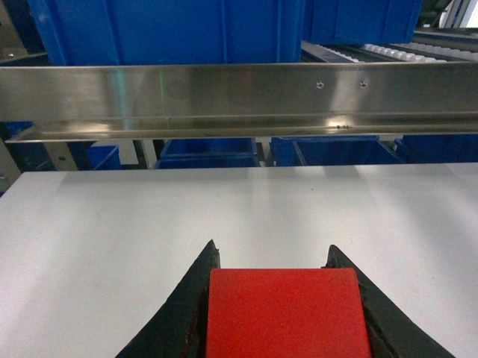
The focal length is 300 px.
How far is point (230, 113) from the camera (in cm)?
40.4
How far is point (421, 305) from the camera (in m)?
0.322
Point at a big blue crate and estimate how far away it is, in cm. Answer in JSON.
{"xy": [92, 31], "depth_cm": 35.7}
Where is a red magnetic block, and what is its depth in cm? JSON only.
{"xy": [284, 313], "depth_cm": 6.4}
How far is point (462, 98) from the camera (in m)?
0.405
